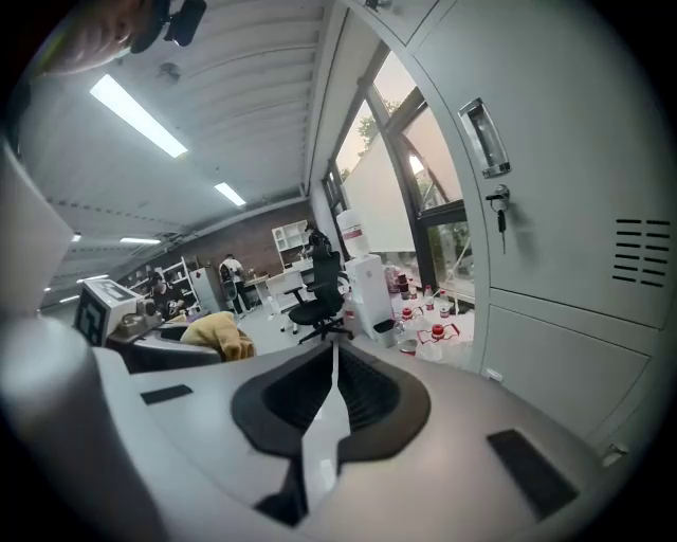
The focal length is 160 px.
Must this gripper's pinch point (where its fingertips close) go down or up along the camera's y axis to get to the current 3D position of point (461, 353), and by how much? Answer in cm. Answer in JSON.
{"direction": "down", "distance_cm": 40.8}

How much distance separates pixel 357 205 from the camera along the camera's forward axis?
2482mm

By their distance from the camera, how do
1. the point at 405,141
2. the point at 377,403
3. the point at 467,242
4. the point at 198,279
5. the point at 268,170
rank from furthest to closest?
the point at 198,279 > the point at 268,170 > the point at 405,141 > the point at 467,242 > the point at 377,403

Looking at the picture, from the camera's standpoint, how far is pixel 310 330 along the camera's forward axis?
209.4 centimetres

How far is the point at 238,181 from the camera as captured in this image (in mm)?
2717

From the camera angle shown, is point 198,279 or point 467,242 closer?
point 467,242

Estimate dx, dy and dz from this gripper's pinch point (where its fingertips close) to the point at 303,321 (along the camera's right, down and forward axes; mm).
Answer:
(-343, 485, 1375)

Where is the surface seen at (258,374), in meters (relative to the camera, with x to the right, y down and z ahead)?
(-0.037, 0.050, 0.061)

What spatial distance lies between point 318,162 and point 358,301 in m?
2.70

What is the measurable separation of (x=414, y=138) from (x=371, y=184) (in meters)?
0.85

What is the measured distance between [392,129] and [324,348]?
5.202 ft

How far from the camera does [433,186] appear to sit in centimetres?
107.6

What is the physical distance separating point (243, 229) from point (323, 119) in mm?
3306

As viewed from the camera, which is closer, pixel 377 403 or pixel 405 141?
pixel 377 403

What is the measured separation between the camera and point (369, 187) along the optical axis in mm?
1922

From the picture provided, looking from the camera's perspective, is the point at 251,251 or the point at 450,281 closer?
the point at 450,281

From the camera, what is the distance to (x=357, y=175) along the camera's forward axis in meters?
2.10

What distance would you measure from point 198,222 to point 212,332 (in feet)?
16.70

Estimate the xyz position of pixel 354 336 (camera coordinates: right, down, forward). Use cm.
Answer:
(16.9, 76.6, 165.5)

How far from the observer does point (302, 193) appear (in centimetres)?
405.4

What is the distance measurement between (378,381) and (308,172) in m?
3.85

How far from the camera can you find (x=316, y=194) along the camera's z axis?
3631 millimetres

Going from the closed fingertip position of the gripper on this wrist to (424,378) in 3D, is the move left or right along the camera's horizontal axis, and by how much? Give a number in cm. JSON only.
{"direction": "right", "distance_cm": 4.6}

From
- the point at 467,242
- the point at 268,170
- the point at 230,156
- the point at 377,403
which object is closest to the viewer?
the point at 377,403

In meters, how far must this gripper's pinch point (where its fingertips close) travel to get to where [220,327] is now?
0.13

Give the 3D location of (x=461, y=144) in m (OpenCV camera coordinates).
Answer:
(0.179, -0.177, 0.166)

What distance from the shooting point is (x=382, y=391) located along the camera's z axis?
6.3cm
